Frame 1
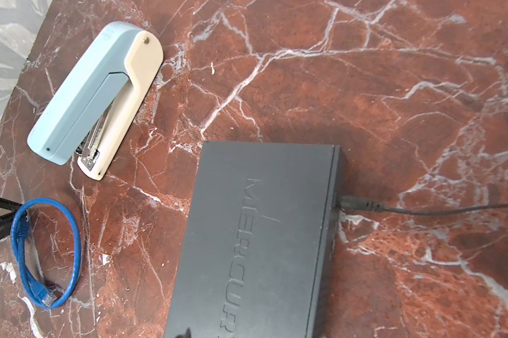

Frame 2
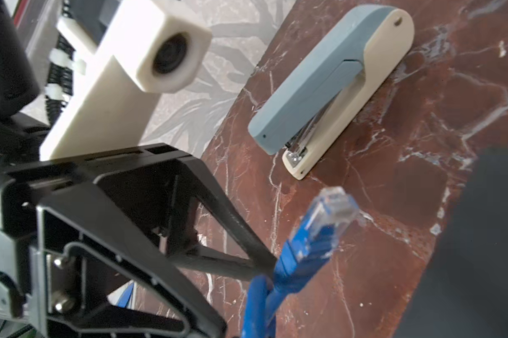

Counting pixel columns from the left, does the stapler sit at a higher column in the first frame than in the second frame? No
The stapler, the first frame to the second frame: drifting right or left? Right
